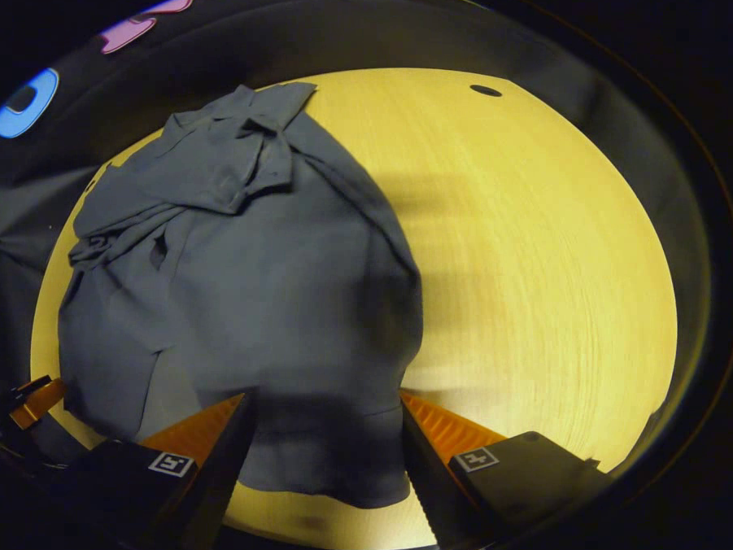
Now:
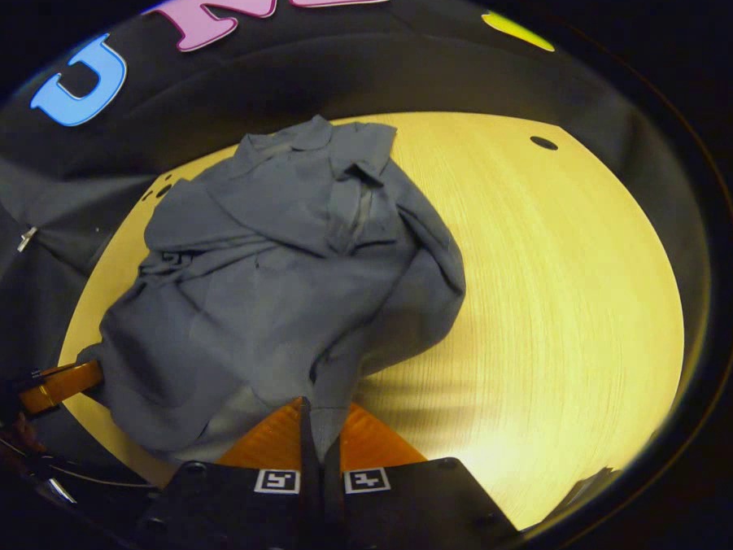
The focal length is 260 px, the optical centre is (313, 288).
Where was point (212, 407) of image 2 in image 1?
[132, 381]
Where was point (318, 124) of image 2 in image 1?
[240, 93]
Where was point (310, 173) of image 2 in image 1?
[221, 137]
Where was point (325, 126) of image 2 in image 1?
[247, 94]
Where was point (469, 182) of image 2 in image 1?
[386, 126]
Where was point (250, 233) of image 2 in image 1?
[158, 202]
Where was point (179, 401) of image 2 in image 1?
[109, 379]
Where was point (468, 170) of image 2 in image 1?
[387, 115]
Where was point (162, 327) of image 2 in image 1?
[93, 310]
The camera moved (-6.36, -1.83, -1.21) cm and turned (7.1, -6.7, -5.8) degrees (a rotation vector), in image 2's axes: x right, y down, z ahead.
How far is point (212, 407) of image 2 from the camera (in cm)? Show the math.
In image 1: (132, 381)
Lens distortion: too large to triangulate
Estimated depth ~ 20.2 cm
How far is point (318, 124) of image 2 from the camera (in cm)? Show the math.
In image 1: (240, 93)
Lens distortion: too large to triangulate
Estimated depth ~ 43.1 cm
